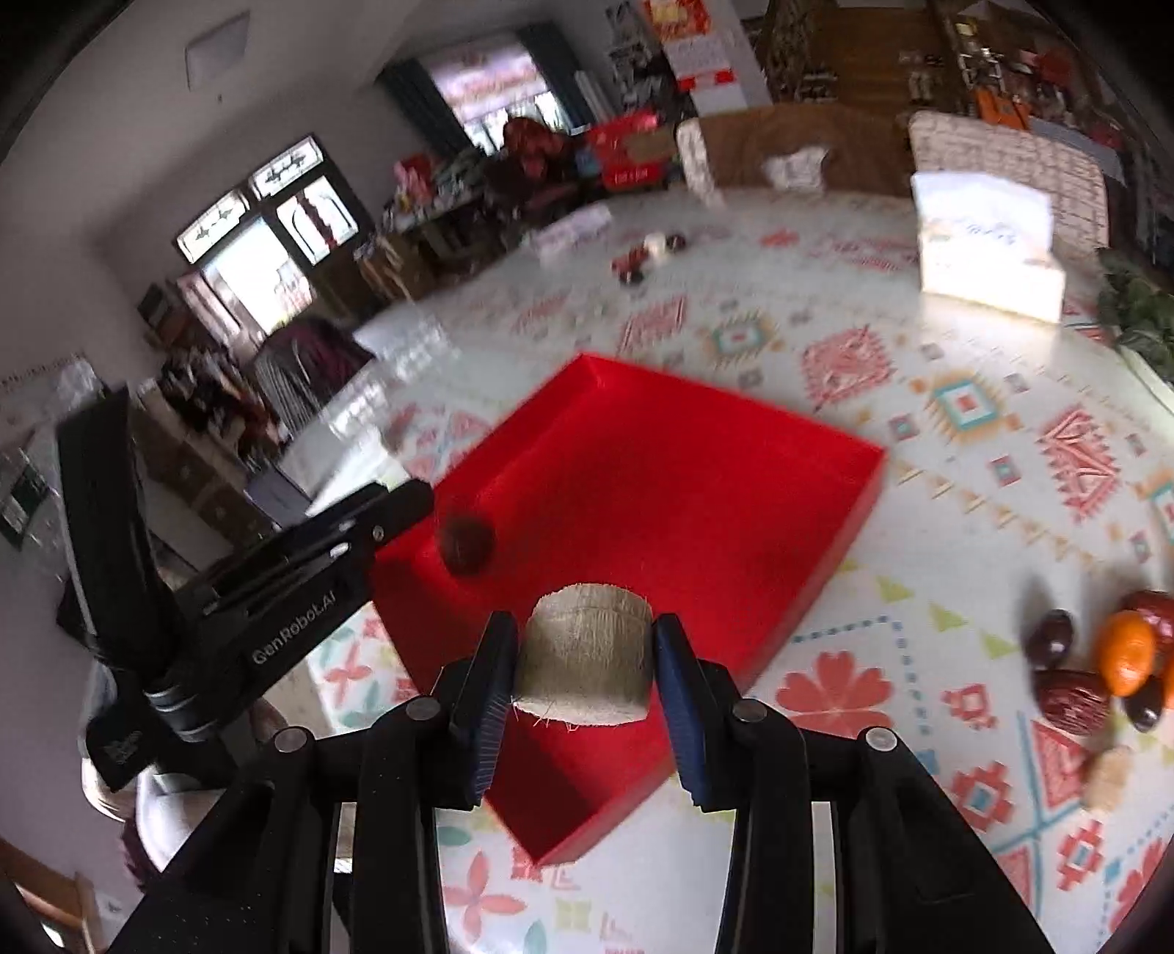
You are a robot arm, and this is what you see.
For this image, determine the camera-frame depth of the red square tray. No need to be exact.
Approx. 9 in
